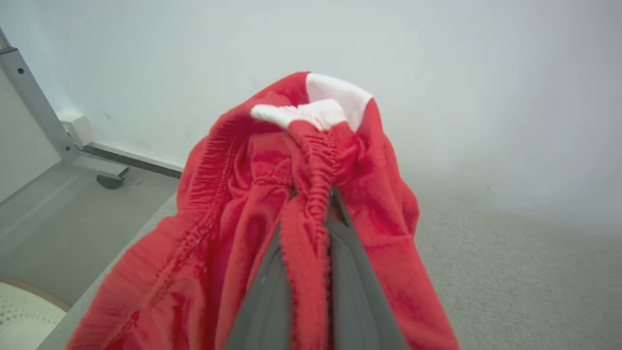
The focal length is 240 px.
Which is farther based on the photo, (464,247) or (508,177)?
(508,177)

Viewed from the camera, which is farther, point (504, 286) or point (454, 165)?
point (454, 165)

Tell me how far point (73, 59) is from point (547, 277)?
89.1cm

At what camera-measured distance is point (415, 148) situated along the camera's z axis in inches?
17.76

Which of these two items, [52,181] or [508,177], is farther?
[52,181]

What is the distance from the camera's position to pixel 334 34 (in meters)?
0.368

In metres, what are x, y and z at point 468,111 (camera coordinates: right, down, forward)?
(0.266, -0.093, 0.388)

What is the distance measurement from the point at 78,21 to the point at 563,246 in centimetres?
87.9

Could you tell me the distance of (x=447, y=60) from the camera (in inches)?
13.89

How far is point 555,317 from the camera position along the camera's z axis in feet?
0.636

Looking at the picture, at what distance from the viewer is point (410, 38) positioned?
1.142 ft

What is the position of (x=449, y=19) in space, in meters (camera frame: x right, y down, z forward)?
(0.197, -0.207, 0.323)

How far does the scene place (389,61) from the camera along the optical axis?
372 millimetres

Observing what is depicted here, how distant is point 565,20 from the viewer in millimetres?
290

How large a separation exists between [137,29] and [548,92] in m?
0.708

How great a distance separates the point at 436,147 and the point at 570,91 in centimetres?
20.5

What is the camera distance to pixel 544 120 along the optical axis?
0.368 meters

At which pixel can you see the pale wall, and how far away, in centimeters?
(486, 73), 35.0 centimeters
